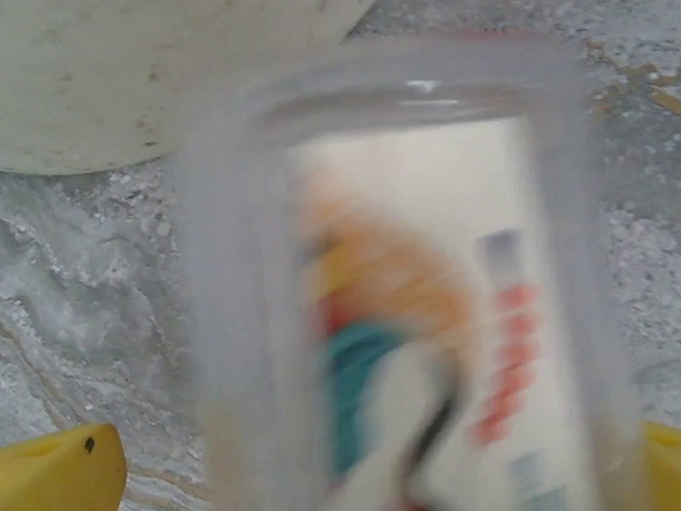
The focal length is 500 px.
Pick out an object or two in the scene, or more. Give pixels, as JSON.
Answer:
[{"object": "blurred clear bottle", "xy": [411, 306]}]

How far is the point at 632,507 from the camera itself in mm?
79

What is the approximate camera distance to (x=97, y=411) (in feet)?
0.436

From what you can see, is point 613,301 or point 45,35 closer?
point 45,35

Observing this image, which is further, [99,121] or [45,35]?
[99,121]

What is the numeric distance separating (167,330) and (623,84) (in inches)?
5.01

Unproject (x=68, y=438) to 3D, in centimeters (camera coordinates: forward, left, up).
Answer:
(8.4, 4.5, -3.0)

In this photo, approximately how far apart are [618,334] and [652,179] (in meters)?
0.036

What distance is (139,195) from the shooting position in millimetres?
138

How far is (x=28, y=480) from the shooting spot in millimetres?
70

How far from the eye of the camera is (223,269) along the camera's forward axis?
0.429 feet

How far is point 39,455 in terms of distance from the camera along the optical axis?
7.9 centimetres

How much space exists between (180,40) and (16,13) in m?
0.028

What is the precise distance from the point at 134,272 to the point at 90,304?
0.015m

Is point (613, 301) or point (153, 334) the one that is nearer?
point (613, 301)

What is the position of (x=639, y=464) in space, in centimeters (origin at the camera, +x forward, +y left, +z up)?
(7.7, -4.7, -3.3)

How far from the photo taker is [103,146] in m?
0.121

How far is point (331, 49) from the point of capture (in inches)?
5.06
